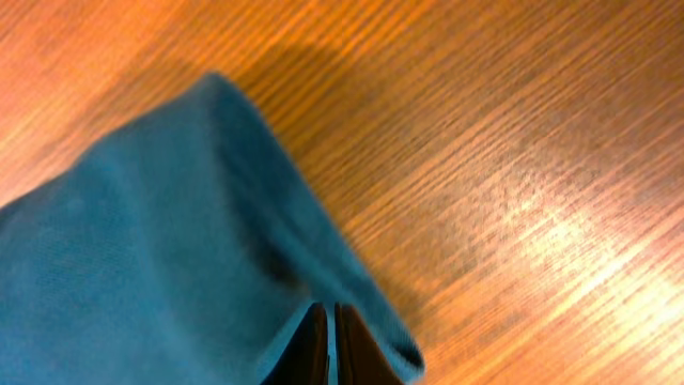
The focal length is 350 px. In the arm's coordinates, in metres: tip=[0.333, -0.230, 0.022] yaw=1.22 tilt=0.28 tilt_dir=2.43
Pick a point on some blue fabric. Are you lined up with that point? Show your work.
Blue fabric: pixel (174, 250)
Where the gripper would land: (329, 270)
Offset right in the picture ≈ -0.055 m
Offset up in the picture ≈ 0.009 m
Picture right, in the arm's axes = (cos(yaw), sin(yaw)) = (cos(1.22), sin(1.22)) = (0.344, 0.939)
Picture up, in the arm's axes = (-sin(yaw), cos(yaw)) = (-0.939, 0.344)
Move = offset right * picture right + offset up * picture up = -0.055 * (0.344, 0.939) + 0.009 * (-0.939, 0.344) = (-0.027, -0.049) m
Goal = tip + move = (0.333, -0.230) + (-0.027, -0.049) = (0.306, -0.279) m
Distance to move = sqrt((-0.027)^2 + (-0.049)^2) = 0.056 m
Lined up (within 0.02 m)? 0.056 >= 0.02, so no
